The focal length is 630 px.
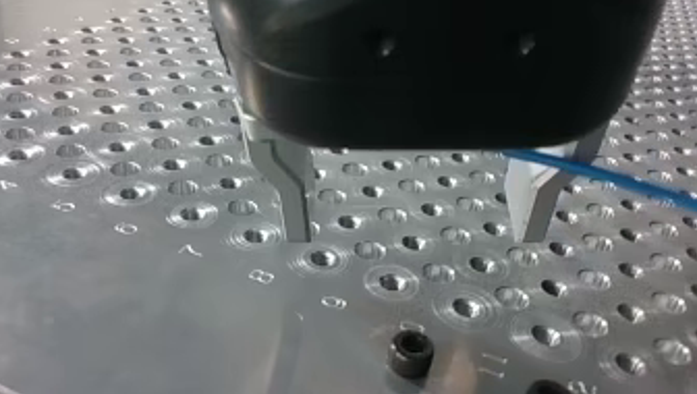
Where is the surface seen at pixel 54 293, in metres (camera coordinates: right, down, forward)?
(-0.067, 0.022, 0.147)

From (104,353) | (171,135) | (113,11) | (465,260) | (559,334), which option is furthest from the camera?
(113,11)

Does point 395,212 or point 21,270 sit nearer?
point 21,270

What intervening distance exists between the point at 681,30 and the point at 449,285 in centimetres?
35.8

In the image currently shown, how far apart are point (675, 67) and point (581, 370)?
0.269m

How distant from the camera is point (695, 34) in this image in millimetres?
421

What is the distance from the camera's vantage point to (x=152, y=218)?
17.5 cm

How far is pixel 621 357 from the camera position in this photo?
150 millimetres

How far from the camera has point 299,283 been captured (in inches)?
6.28

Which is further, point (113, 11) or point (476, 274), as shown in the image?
point (113, 11)

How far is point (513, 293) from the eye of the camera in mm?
167

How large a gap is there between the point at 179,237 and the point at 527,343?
0.307ft

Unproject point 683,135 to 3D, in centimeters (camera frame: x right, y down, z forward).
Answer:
(14.5, -2.6, 26.9)

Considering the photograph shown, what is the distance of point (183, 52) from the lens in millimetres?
282

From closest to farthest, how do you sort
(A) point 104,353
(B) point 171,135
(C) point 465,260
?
(A) point 104,353 → (C) point 465,260 → (B) point 171,135

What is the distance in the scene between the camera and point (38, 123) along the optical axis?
212mm

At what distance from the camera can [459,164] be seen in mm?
223

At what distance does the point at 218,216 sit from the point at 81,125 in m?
0.070

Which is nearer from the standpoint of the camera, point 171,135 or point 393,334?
point 393,334

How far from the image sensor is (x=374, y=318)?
0.152 metres

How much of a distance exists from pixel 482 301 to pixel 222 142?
10.7cm

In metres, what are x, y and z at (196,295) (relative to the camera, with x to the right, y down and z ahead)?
(-0.036, 0.023, 0.151)

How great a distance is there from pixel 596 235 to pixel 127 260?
137 mm
